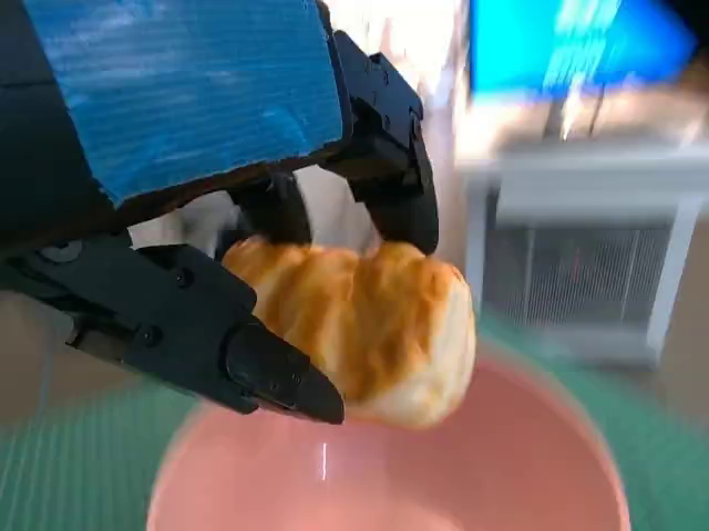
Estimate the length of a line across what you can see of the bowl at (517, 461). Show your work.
True size ≈ 20.3 cm
Edges: (172, 444), (604, 444)
Size in pixels = 604 − 172 = 432 px
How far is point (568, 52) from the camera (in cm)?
94.0
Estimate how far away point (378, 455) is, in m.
0.277
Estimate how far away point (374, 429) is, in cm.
28.0
